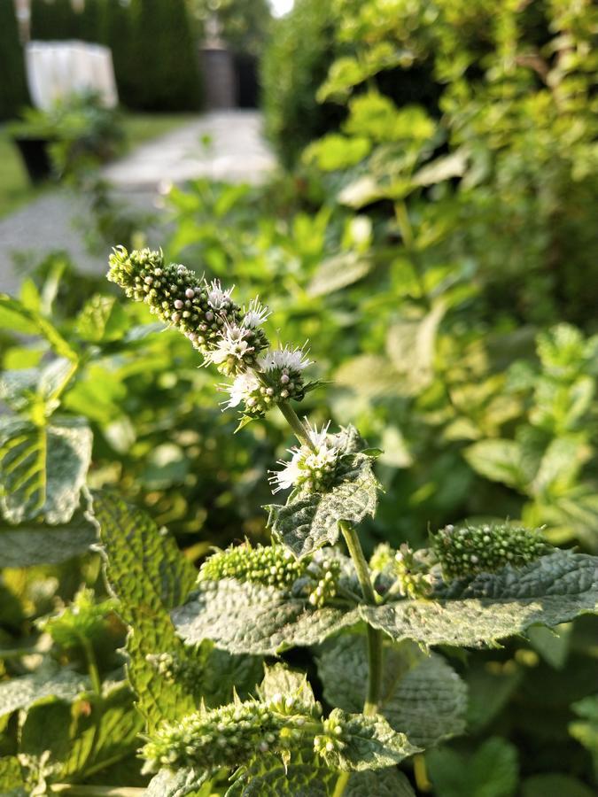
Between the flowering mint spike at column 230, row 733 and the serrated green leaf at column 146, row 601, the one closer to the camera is the flowering mint spike.
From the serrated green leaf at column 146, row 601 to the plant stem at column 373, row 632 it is 6.1 centimetres.
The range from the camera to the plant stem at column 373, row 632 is 23.7 centimetres.
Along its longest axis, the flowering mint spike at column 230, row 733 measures 3.8 centimetres.
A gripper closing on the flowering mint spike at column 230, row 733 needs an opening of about 1.3 centimetres.
